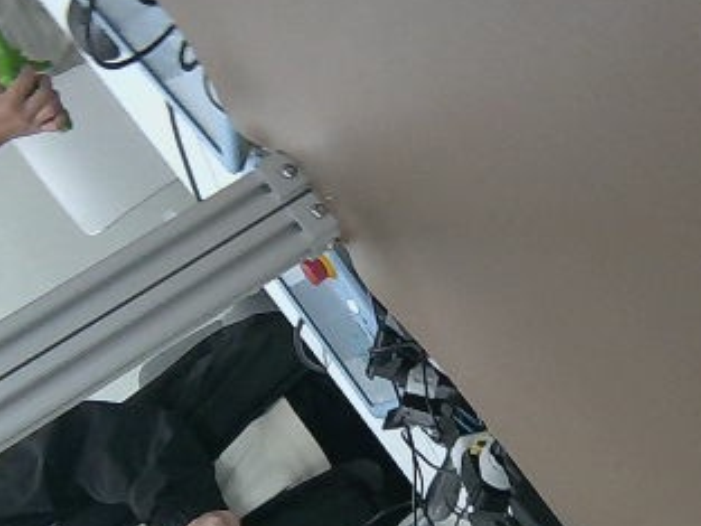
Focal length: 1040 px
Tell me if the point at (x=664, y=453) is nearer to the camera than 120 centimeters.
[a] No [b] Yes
[b]
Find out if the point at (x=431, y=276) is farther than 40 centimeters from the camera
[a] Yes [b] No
[a]
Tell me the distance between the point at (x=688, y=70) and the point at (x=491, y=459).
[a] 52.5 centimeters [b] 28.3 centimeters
[a]
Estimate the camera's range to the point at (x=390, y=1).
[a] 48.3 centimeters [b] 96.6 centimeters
[a]
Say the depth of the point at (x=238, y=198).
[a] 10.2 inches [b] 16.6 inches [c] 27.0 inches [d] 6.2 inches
[c]
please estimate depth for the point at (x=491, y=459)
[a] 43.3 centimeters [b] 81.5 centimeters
[b]
